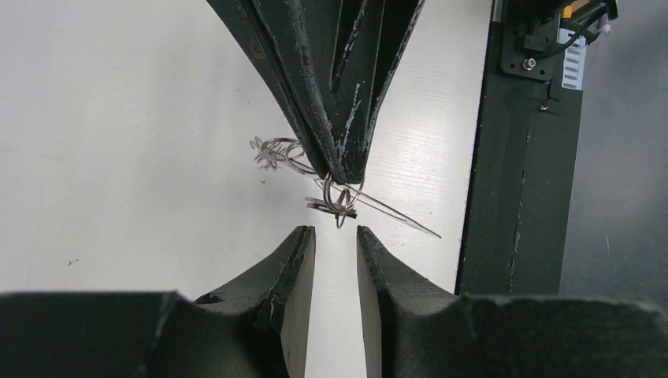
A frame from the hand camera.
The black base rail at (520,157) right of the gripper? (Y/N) Y
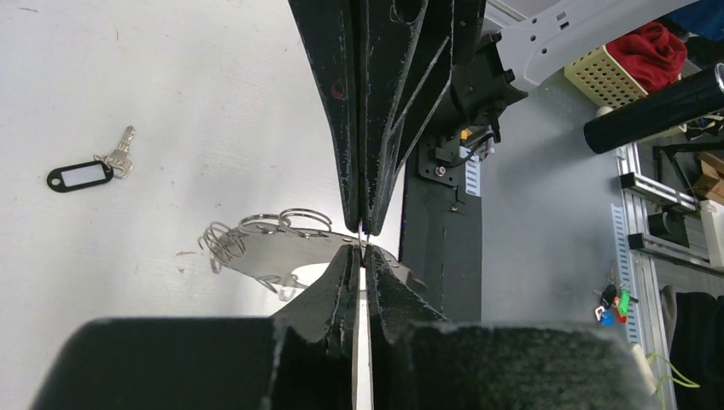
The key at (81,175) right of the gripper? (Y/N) N
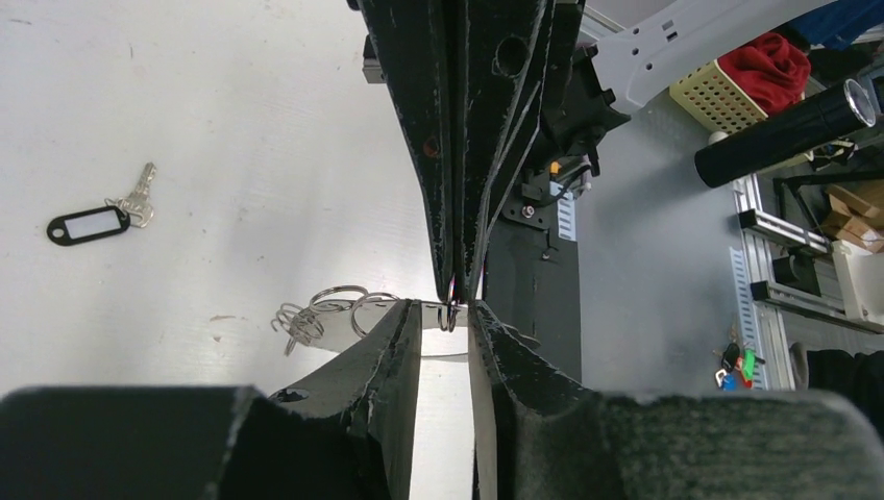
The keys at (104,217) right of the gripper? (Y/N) N
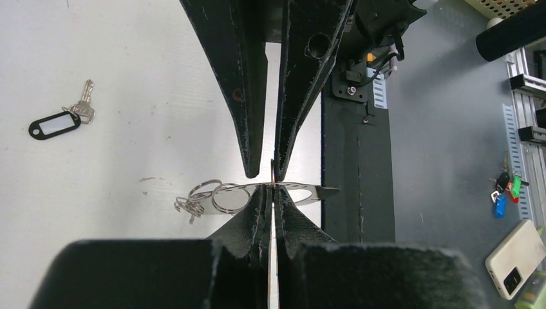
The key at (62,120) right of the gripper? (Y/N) N
